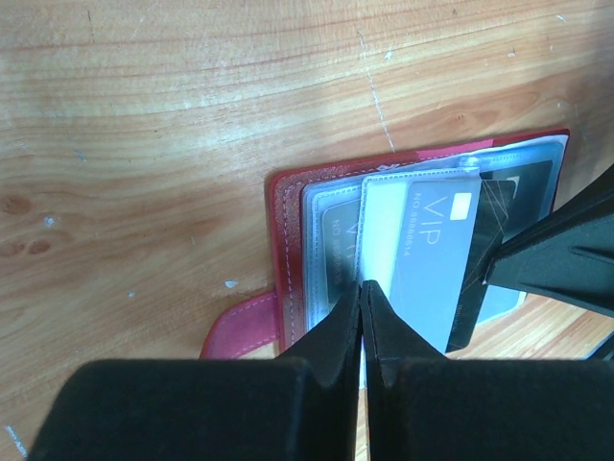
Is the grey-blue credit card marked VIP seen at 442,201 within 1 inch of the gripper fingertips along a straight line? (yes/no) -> No
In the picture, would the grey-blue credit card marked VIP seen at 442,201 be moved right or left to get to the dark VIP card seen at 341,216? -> Left
